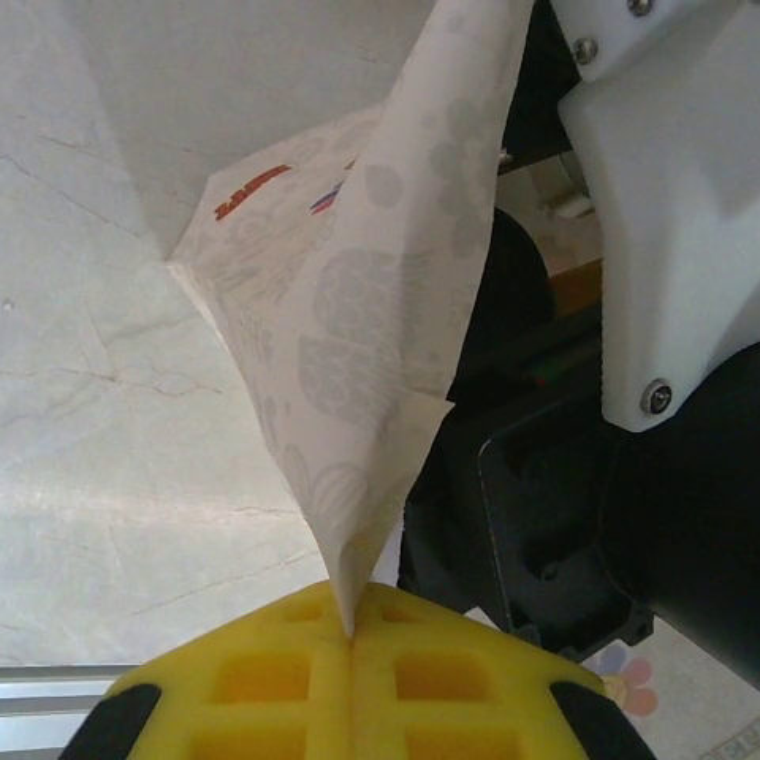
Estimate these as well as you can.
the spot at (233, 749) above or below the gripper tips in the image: below
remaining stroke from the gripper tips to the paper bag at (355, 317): 10 mm
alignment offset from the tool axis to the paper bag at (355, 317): 1 mm right, then 44 mm up
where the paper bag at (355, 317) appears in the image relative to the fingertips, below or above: above
